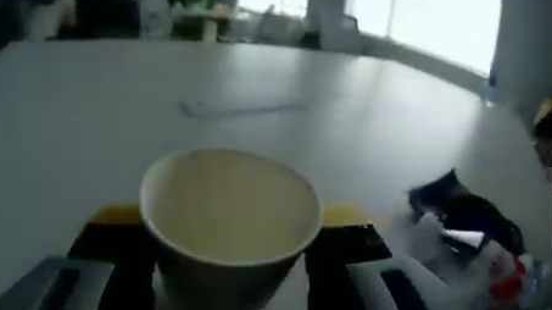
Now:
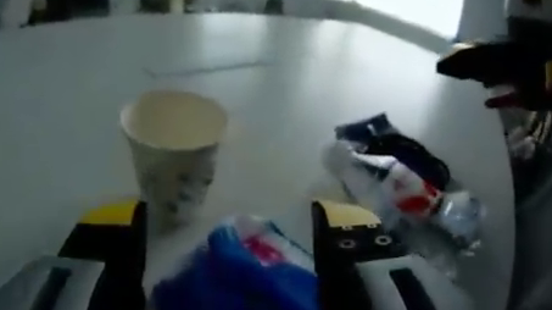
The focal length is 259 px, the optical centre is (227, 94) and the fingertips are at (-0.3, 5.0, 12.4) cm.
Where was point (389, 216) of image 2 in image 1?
[478, 302]
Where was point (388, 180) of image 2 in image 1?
[480, 261]
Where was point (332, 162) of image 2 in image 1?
[415, 239]
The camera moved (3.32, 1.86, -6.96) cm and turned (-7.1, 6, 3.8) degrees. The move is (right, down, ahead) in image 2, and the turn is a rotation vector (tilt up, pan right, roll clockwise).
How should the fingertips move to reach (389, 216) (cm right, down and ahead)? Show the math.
Match in image 1: (478, 302)
Lens distortion: too large to triangulate
Depth by eye ≈ 15.5 cm
Right of the camera ≈ 12.5 cm
Down from the camera ≈ 9.4 cm
Offset = (right, down, depth) - fingertips = (12.5, 9.4, 15.5) - (-0.3, 5.0, 12.4) = (12.8, 4.4, 3.1) cm
Would the fingertips close on that exact spot? no
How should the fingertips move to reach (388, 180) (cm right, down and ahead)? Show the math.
Match in image 1: (480, 261)
Lens distortion: too large to triangulate
Depth by eye ≈ 17.0 cm
Right of the camera ≈ 12.9 cm
Down from the camera ≈ 6.8 cm
Offset = (right, down, depth) - fingertips = (12.9, 6.8, 17.0) - (-0.3, 5.0, 12.4) = (13.2, 1.8, 4.6) cm
Would the fingertips close on that exact spot? no
